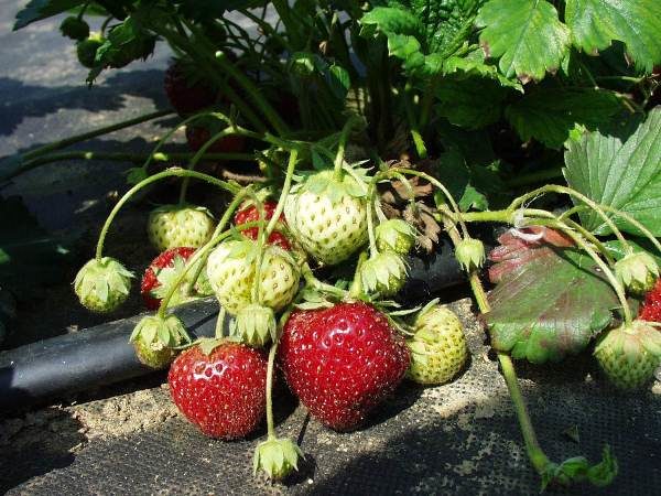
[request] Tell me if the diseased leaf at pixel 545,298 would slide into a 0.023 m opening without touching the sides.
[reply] No
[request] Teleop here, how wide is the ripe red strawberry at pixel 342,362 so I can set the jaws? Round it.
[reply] I'd estimate 0.04 m.
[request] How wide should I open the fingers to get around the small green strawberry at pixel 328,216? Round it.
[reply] The small green strawberry at pixel 328,216: about 0.03 m.
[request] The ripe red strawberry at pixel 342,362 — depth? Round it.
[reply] It's 0.38 m away.
